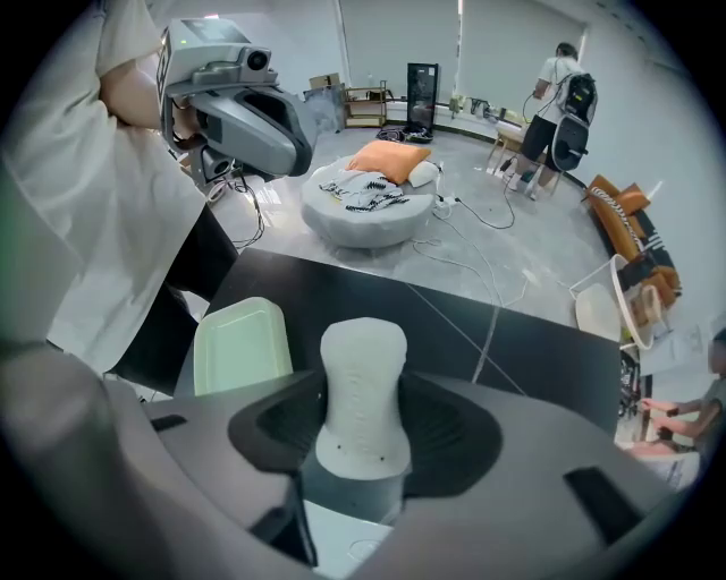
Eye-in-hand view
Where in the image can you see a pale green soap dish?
<242, 346>

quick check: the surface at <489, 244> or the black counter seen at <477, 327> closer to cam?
black counter seen at <477, 327>

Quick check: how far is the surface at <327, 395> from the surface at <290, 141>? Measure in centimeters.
16.7

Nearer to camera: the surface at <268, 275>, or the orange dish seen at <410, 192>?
Not in view

